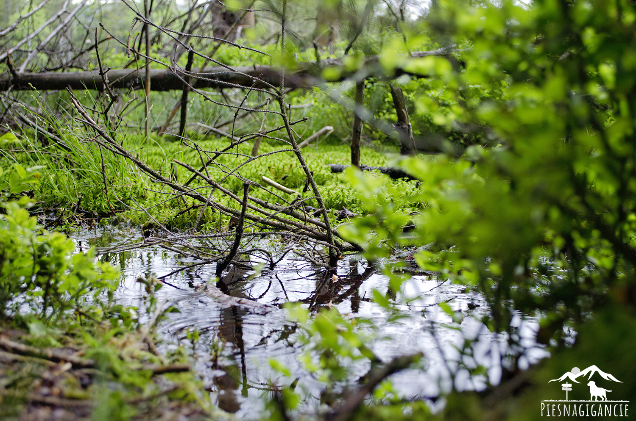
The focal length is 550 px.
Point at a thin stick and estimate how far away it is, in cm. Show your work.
Position in the image: (237, 234)
Endpoints: (219, 277), (249, 184)
Apparent size = sqrt((249 - 219)**2 + (277 - 184)**2) = 98 px
Real size ~ 43.1 cm
Distance = focal length * real size / apparent size = 550 * 43.1 / 98 = 241.9 cm
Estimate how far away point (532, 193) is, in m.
1.114
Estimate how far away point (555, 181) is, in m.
1.094
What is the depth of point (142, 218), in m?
3.630
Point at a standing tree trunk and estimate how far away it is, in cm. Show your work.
Position in the image: (357, 124)
Endpoints: (354, 166), (361, 80)
Apparent size = sqrt((361 - 354)**2 + (166 - 80)**2) = 86 px
Real size ~ 66.8 cm
Distance = focal length * real size / apparent size = 550 * 66.8 / 86 = 427.2 cm
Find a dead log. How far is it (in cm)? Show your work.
Position in the image: (236, 300)
Endpoints: (203, 290), (277, 309)
Apparent size = sqrt((277 - 203)**2 + (309 - 290)**2) = 76 px
Real size ~ 30.3 cm
Distance = focal length * real size / apparent size = 550 * 30.3 / 76 = 219.3 cm
